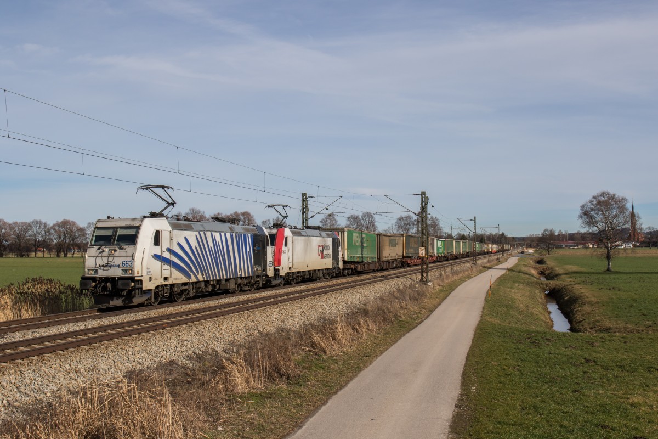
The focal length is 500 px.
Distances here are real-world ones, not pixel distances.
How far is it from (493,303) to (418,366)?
16.2 meters

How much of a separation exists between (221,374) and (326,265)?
27171 millimetres

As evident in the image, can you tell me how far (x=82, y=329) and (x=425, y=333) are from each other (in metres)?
10.5

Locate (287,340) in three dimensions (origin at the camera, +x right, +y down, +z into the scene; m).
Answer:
(-1.11, 3.24, 13.41)

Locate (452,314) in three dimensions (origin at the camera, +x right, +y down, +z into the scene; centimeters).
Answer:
(525, 404, 2120)

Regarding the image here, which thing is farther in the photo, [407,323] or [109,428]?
[407,323]

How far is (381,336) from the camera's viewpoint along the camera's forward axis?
52.0 feet

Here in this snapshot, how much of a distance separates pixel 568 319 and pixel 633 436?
2539cm

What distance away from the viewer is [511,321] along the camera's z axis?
22438 millimetres

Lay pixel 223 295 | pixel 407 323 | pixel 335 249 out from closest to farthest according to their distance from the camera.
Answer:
pixel 407 323 → pixel 223 295 → pixel 335 249

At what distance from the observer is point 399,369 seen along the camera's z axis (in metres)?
11.3

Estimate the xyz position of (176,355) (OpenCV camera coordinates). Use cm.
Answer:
(-403, 360, 1320)

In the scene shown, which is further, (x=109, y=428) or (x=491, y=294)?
(x=491, y=294)

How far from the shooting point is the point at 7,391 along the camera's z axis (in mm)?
9648

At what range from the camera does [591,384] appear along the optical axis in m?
10.6

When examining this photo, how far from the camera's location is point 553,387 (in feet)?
33.6

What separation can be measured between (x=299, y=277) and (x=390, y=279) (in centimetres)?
739

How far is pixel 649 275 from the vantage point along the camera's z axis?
1887 inches

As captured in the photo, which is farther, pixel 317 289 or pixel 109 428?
pixel 317 289

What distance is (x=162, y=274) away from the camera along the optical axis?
817 inches

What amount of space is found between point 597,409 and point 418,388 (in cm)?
313

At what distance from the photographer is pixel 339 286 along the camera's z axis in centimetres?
3133

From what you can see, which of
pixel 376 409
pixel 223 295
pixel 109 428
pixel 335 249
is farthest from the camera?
pixel 335 249
